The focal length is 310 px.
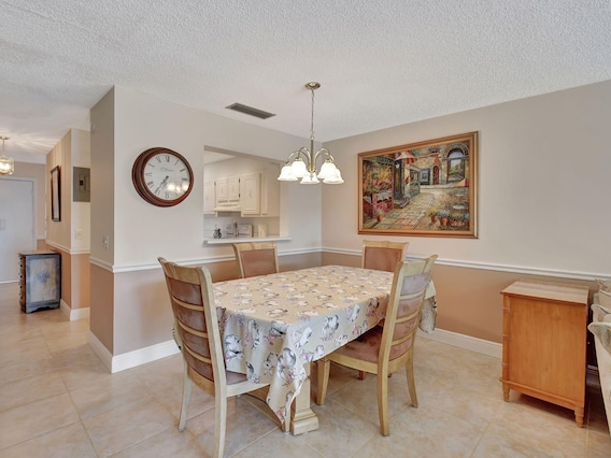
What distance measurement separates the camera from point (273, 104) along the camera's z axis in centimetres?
294

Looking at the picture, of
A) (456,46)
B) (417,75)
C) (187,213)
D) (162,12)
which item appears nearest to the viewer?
(162,12)

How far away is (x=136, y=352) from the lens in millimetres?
2616

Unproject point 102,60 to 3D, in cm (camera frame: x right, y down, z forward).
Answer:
(-140, -116, 208)

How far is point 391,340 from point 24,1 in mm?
2620

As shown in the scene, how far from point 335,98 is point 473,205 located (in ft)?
5.51

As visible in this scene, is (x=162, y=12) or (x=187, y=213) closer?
(x=162, y=12)

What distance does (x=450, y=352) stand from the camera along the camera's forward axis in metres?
3.07

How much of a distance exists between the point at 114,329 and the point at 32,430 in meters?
0.83

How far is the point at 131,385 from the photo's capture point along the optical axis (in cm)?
229

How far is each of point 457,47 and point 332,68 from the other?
0.80 metres

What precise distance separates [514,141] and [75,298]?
5.05 m

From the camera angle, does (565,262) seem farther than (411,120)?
No

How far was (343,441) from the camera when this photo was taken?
178 cm

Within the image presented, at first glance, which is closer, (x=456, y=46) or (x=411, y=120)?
(x=456, y=46)

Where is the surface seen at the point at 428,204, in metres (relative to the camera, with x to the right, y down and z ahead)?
(1.30, -0.26, 3.38)

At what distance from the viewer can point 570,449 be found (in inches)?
70.1

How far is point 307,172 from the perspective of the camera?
2.40m

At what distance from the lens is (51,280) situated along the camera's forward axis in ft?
13.1

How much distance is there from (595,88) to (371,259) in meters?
2.21

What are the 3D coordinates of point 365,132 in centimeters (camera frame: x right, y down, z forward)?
(72, -118, 388)

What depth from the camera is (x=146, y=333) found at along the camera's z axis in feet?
8.83

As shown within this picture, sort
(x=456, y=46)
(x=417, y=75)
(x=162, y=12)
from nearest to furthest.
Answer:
(x=162, y=12), (x=456, y=46), (x=417, y=75)
